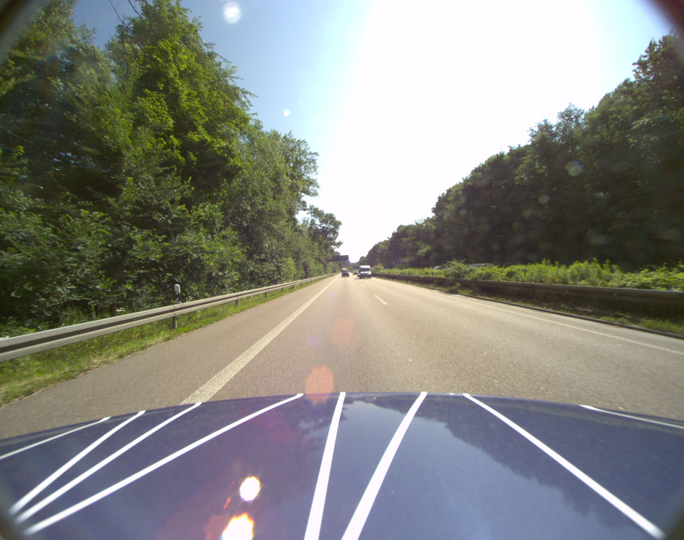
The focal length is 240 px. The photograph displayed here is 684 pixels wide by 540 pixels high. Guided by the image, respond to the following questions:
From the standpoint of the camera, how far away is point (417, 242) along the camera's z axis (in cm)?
7980

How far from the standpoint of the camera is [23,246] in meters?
5.07

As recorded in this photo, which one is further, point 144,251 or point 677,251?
point 677,251

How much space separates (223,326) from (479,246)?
44.5m

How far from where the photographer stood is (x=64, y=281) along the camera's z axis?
226 inches

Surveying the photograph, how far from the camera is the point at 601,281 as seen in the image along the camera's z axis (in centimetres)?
747

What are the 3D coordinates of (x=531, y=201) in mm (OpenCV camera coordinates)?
(26487, -10008, 33779)

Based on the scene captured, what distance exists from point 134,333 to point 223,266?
5546mm

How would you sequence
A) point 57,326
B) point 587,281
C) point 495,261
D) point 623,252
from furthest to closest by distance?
point 495,261
point 623,252
point 587,281
point 57,326

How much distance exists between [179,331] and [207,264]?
3.12m

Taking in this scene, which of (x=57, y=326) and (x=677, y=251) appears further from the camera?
(x=677, y=251)

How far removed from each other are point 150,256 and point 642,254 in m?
32.2

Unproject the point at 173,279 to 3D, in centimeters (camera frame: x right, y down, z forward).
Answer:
(-620, 27, 876)

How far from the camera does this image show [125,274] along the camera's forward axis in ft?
23.5

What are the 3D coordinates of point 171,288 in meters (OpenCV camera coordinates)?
(-6.76, 0.62, 9.43)

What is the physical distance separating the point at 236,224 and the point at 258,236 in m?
1.80

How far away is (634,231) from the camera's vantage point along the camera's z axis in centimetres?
1974

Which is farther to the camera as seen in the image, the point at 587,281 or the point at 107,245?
the point at 587,281

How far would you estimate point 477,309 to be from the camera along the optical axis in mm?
9137

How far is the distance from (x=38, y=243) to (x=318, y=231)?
2840 inches

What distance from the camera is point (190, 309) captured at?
7.34 metres

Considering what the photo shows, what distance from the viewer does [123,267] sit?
7996 millimetres

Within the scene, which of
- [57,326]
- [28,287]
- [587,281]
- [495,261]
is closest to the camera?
[28,287]
